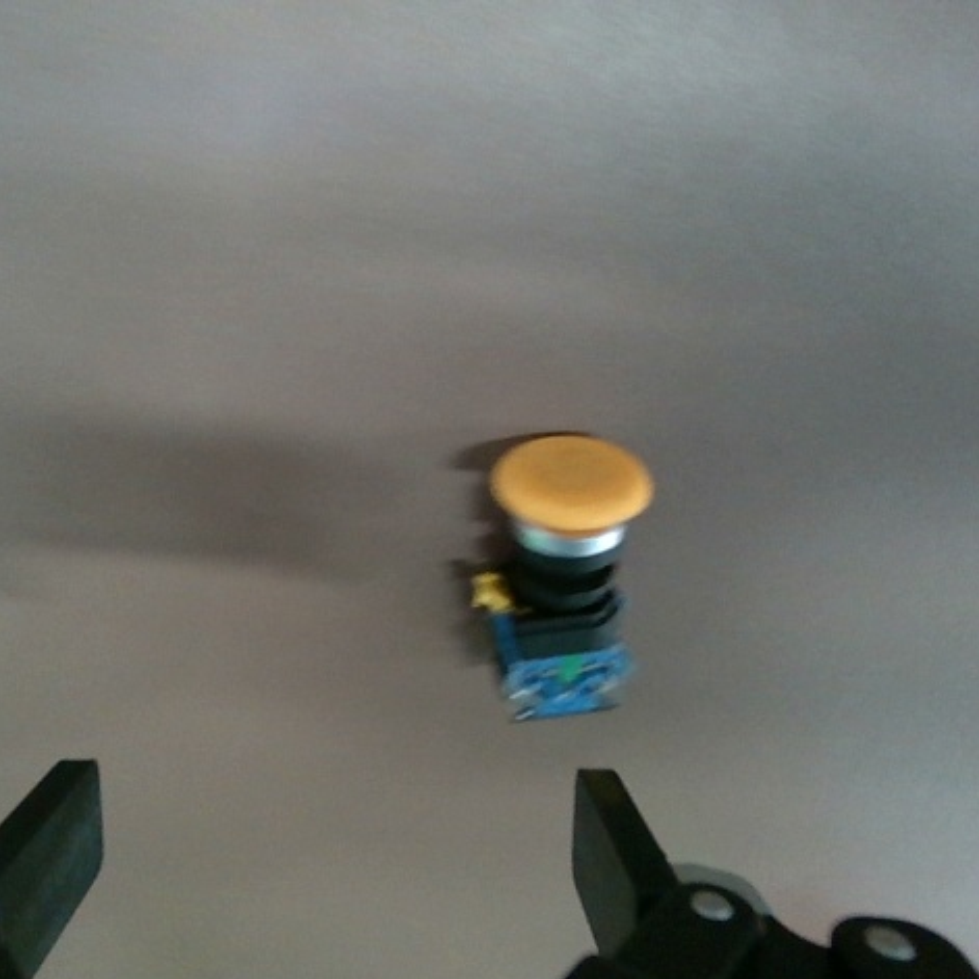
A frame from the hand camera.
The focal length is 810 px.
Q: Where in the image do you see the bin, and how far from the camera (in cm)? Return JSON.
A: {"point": null, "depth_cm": null}
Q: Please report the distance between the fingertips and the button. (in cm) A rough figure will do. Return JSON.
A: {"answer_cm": 8}
